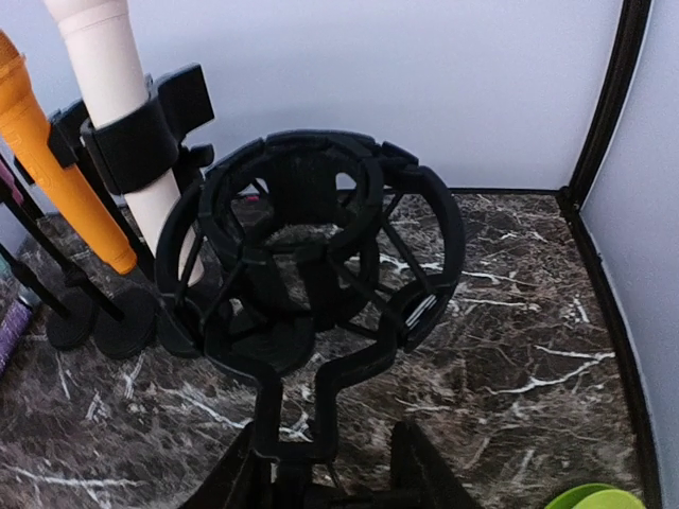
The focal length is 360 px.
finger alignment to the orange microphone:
0.20 m to the left; 0.09 m up
